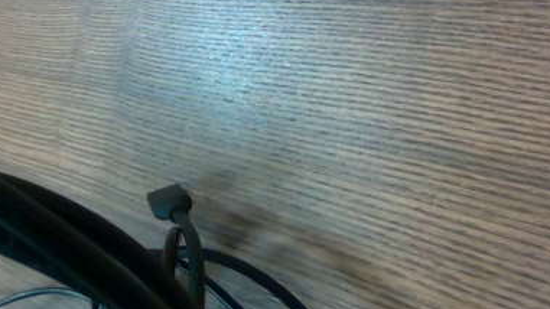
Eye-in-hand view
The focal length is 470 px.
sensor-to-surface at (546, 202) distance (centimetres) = 13.6
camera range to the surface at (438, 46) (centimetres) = 15.5
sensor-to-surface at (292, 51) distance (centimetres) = 18.0
